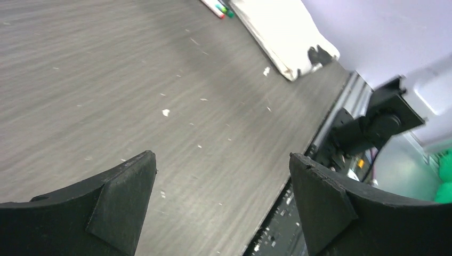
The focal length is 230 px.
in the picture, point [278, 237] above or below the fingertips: below
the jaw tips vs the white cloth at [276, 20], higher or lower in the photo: lower
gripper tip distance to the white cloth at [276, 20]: 0.45 meters
